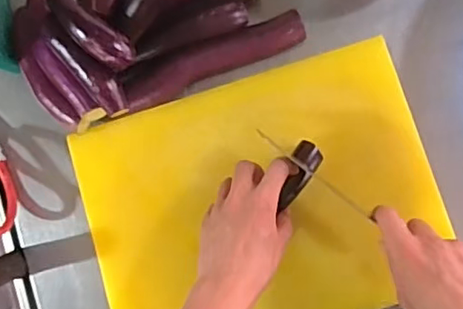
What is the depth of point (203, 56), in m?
0.661
